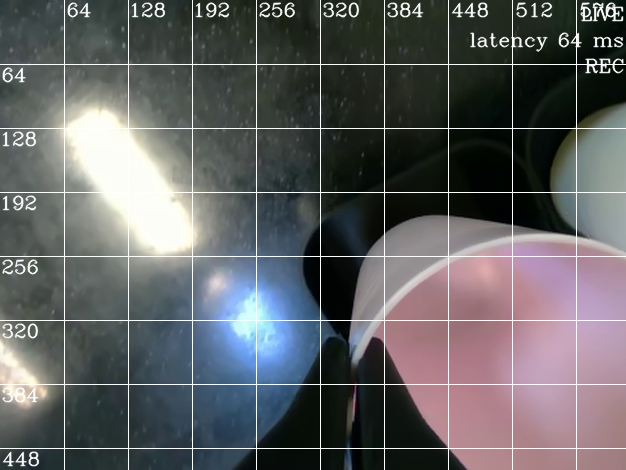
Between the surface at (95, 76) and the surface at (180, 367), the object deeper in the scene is the surface at (180, 367).
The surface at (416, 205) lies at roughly 190 millimeters from the camera.
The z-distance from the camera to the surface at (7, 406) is 199 millimeters.
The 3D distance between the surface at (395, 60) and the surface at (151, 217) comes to 123 millimeters.
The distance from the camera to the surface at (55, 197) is 178 millimeters.
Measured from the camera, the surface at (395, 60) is 175 millimeters away.
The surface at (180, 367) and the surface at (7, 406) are 81 millimeters apart.
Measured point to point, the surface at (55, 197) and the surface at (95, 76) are 52 millimeters apart.
